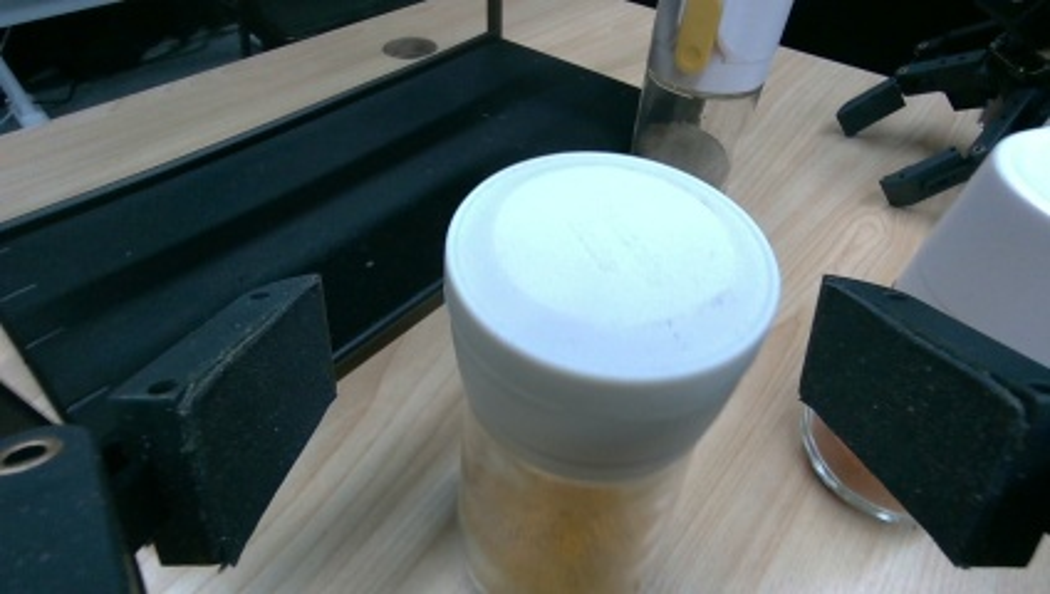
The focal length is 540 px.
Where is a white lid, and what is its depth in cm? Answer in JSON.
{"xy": [615, 278], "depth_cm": 8.8}
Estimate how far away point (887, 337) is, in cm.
7.9
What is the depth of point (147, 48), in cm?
184.7
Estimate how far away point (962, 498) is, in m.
0.067
